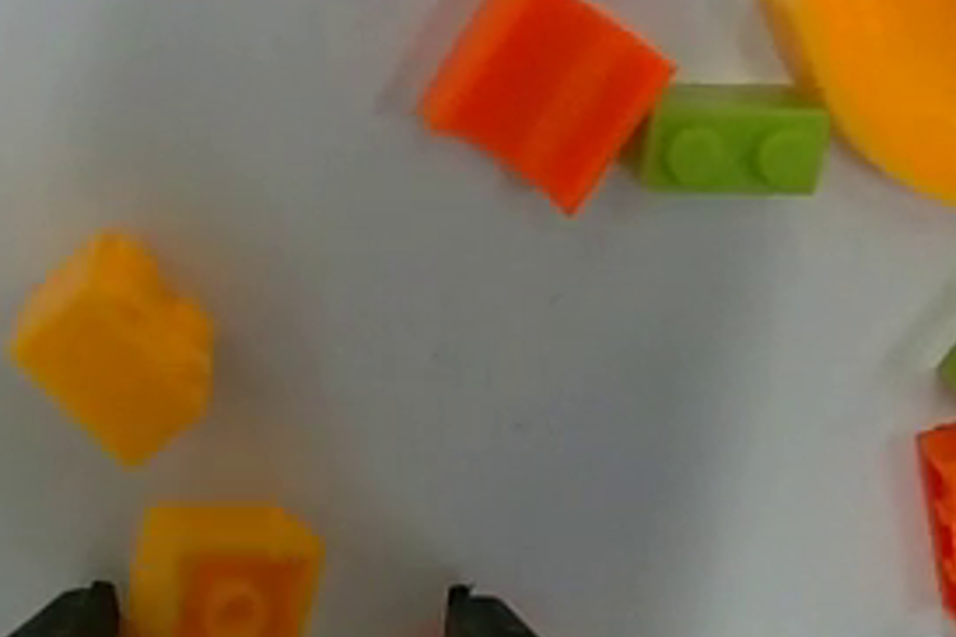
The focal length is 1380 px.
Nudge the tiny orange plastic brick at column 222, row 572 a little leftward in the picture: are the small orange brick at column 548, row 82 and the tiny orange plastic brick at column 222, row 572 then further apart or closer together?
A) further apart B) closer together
A
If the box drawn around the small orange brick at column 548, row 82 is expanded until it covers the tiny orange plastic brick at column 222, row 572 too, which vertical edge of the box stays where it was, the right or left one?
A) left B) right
B
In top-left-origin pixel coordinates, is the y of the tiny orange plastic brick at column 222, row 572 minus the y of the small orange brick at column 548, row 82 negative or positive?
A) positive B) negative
A
